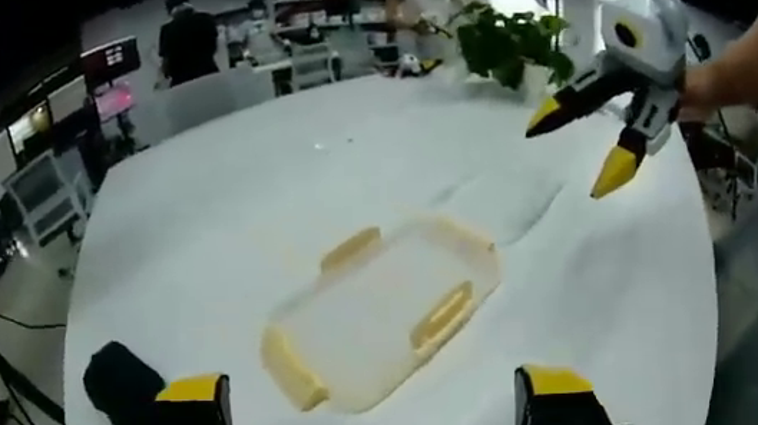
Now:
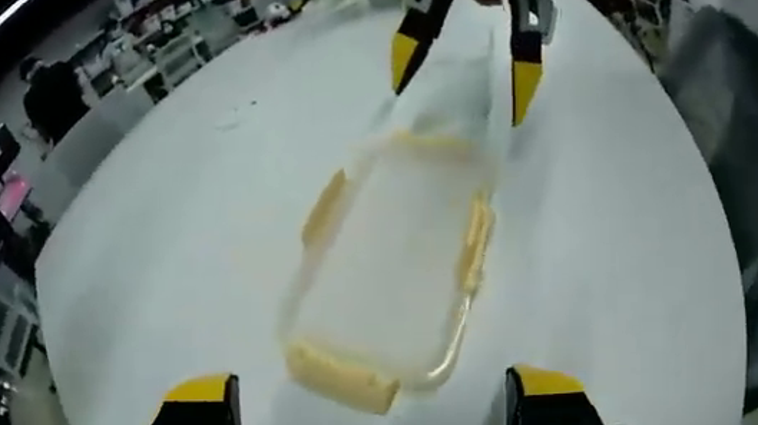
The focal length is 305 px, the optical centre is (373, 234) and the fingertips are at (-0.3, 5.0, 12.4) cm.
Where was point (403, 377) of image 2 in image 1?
[334, 392]
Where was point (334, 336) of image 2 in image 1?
[305, 341]
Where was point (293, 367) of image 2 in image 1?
[264, 345]
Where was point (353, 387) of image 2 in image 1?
[294, 379]
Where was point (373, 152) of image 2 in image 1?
[415, 223]
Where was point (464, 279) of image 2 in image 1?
[419, 345]
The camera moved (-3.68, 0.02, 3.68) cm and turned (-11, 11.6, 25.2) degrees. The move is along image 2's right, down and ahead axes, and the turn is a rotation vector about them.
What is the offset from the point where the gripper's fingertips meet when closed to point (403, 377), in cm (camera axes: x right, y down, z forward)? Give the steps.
In image 1: (334, 392)
Lens distortion: significant, but it mostly cancels in the depth
Without the rotation = (334, 392) rotated by (11, -11.6, -25.2) degrees = (333, 342)
Disparity in x = 333 - 403 = -70 px
Pixels from centre = 333 - 373 = -40 px
Depth = (focal length * move right - pixels from centre * move ahead) / disparity = (305 * (-3.68) - (-40) * 3.68) / (-70) = (-1122.4 - (-147.2)) / (-70) = -975.2 / (-70) = 13.9 cm
Right of the camera: about 1.5 cm
Down from the camera: about 7.1 cm
Offset = (right, down, depth) - fingertips = (1.5, 7.1, 13.9) - (-0.3, 5.0, 12.4) = (1.8, 2.1, 1.5) cm
Between the fingers? no
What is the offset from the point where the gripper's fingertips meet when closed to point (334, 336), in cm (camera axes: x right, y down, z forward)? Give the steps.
In image 1: (305, 341)
Lens distortion: small
Without the rotation = (305, 341) rotated by (11, -11.6, -25.2) degrees = (285, 316)
Disparity in x = 285 - 334 = -49 px
Pixels from centre = 285 - 373 = -88 px
Depth = (focal length * move right - pixels from centre * move ahead) / disparity = (305 * (-3.68) - (-88) * 3.68) / (-49) = (-1122.4 - (-323.84)) / (-49) = -798.56 / (-49) = 16.3 cm
Right of the camera: about -2.1 cm
Down from the camera: about 5.7 cm
Offset = (right, down, depth) - fingertips = (-2.1, 5.7, 16.3) - (-0.3, 5.0, 12.4) = (-1.8, 0.7, 3.9) cm
Between the fingers? no
